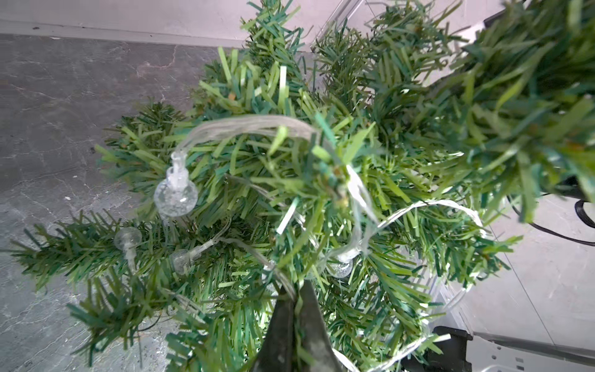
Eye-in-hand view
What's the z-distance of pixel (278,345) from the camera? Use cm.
6.3

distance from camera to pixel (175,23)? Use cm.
41.0

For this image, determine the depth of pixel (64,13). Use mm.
317

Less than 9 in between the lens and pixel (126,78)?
no

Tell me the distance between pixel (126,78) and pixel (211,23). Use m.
0.214

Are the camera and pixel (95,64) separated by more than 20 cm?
yes

